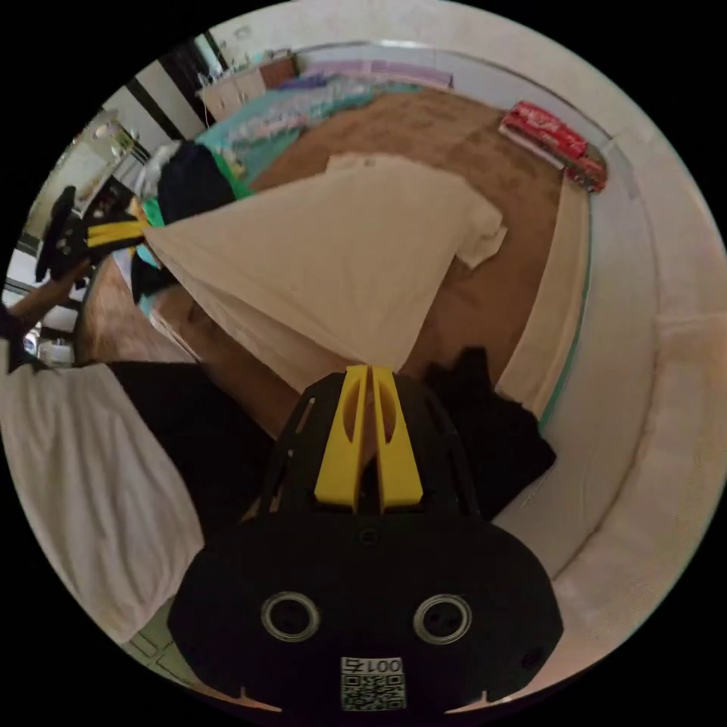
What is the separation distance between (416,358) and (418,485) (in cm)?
43.7

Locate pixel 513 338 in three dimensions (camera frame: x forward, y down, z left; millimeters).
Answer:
(466, -82, -376)

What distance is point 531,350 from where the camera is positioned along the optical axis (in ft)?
1.502

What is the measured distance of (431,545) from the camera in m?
0.041

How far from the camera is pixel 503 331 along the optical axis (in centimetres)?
47.1

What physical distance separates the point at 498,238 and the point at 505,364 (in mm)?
369

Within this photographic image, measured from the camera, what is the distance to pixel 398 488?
0.061 m

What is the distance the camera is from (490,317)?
0.477 metres

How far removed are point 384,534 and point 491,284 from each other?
60.8 cm

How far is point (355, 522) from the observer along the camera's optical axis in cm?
4.7

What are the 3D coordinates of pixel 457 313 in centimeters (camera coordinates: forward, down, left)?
(48.2, -13.9, -22.1)

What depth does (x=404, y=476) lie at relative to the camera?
6.5cm

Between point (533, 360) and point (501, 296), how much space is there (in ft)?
0.619

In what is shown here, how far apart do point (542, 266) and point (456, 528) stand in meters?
0.748

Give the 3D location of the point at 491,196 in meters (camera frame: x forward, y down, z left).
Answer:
(0.493, -0.580, -0.420)

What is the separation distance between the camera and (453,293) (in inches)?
18.87

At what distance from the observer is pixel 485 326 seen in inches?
18.79
